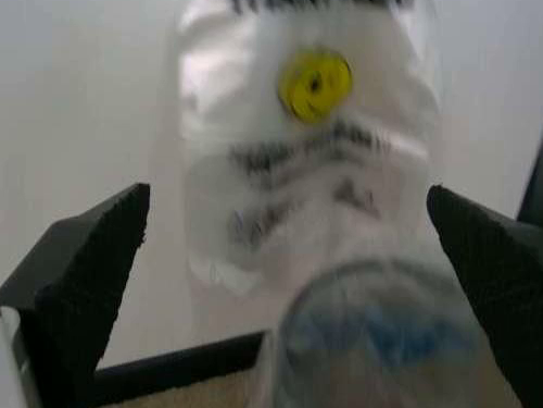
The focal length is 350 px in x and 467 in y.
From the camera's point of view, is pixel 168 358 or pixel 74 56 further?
pixel 168 358

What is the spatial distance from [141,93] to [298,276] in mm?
271

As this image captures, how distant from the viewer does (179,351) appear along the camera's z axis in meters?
0.52

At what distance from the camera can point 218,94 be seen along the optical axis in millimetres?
365

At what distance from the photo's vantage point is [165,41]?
37.5 centimetres

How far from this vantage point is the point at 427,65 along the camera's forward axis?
1.309ft

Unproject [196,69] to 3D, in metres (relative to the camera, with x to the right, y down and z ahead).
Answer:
(-0.078, -0.104, 0.360)

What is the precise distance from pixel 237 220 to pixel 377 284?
162mm

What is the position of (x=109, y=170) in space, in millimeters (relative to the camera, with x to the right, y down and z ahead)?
(-187, -29, 398)

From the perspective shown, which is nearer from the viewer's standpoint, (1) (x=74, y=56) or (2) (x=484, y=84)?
(1) (x=74, y=56)

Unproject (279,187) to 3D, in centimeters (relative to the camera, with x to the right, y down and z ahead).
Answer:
(1.0, -1.5, 42.4)

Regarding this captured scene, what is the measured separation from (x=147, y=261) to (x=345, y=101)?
0.30 m

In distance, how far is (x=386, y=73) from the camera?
1.361 ft

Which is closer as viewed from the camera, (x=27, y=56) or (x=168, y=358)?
(x=27, y=56)

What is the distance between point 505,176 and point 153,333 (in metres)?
0.62

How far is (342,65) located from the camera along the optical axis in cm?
43.5

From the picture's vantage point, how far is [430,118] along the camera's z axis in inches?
16.18

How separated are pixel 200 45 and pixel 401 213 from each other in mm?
294

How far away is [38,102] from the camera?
0.35m

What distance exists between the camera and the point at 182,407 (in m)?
0.52

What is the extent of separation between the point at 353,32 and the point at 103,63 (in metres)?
0.28
